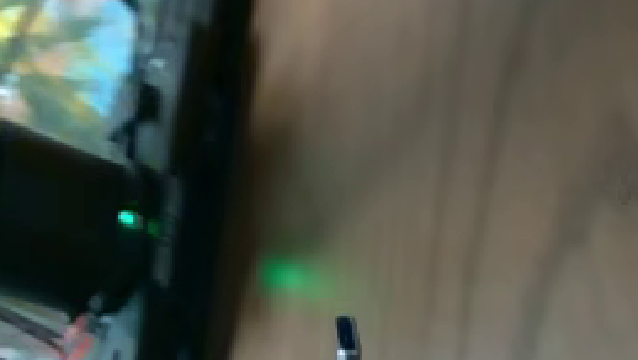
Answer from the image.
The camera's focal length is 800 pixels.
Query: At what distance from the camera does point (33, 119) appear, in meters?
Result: about 1.326 meters
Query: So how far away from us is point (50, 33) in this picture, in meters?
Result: about 1.139 meters
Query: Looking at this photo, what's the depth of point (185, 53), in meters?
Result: about 0.346 meters
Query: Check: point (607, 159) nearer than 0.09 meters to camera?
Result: no
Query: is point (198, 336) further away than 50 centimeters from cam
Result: no
